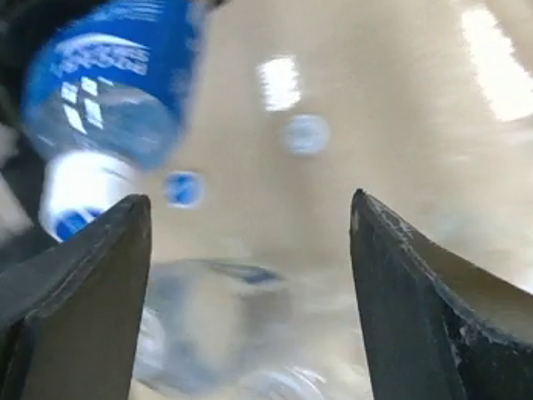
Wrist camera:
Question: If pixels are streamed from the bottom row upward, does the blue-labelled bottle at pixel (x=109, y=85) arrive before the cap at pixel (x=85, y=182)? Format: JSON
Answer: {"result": "no"}

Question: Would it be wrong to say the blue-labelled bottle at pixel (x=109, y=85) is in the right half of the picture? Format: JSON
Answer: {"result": "yes"}

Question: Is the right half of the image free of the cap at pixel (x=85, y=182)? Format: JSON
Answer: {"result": "yes"}

